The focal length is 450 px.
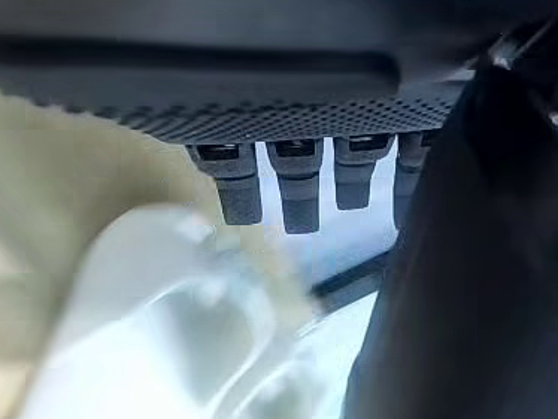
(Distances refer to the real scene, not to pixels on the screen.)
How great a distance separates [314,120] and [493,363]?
49 mm

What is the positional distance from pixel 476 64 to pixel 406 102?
0.017 meters

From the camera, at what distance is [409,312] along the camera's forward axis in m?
0.072

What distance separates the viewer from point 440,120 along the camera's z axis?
0.083 m

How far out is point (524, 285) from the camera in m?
0.056

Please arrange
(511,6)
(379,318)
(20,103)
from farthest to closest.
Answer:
(20,103), (379,318), (511,6)

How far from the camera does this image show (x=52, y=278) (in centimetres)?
24.9

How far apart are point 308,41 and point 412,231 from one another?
0.034 m

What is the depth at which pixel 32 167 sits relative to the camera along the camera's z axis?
25.8 centimetres

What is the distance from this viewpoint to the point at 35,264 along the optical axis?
0.796 ft

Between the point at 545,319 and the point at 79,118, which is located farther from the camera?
the point at 79,118

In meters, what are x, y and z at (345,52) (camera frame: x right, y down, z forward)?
(0.009, -0.021, 0.060)

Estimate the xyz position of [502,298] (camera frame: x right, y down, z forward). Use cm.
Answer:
(3.0, 1.2, 5.9)

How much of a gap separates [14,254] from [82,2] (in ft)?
0.686

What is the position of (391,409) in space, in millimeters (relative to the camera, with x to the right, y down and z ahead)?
(19, 34, 77)

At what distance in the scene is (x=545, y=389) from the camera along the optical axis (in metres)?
0.060

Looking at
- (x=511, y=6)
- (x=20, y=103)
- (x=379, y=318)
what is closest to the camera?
(x=511, y=6)

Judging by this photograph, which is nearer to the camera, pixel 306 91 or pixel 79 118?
pixel 306 91

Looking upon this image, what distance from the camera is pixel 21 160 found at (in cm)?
25.4

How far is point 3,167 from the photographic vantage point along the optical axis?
24.3 centimetres

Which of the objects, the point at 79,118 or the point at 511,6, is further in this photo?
the point at 79,118

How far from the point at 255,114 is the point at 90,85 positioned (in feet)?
0.085
